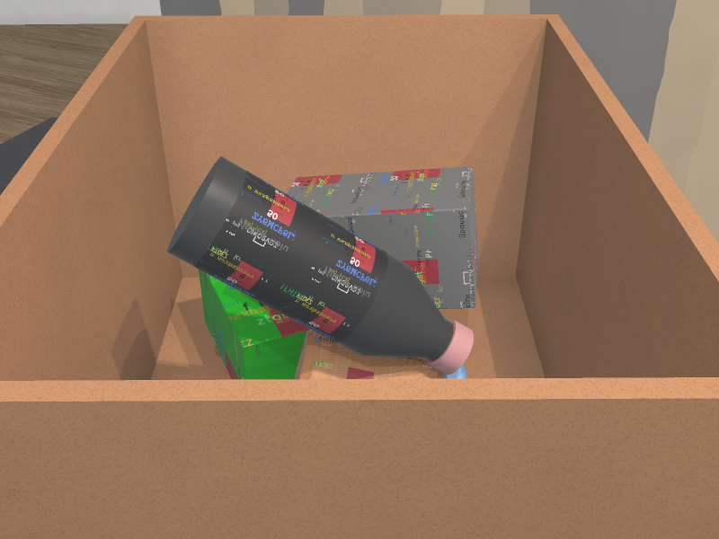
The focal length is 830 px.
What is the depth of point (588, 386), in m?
0.26
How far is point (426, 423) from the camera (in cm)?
25.9
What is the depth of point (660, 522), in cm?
28.6
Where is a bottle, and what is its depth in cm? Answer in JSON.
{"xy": [314, 270], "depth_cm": 43.0}
